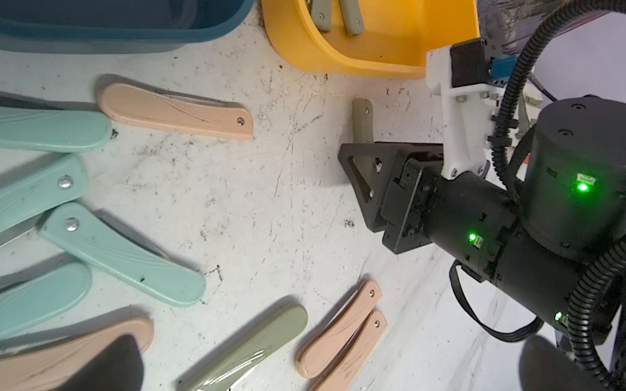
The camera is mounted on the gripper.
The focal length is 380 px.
Operator: depth check: the point at <15, 275> beyond the point at <389, 301>?
Robot: no
Operator: Estimate the distance between the camera and the point at <39, 333>.
Robot: 21.4 centimetres
Operator: Say the depth of the point at <133, 120>.
Robot: 23.0 centimetres
Operator: please estimate depth for the point at <32, 3>
Robot: 20.3 centimetres
Operator: Am I right that the point at <35, 164> is closer to the camera than the point at <491, 91>, or not?
Robot: yes
Operator: The point at <35, 164> and the point at <32, 3>: distance?
Robot: 8.2 centimetres
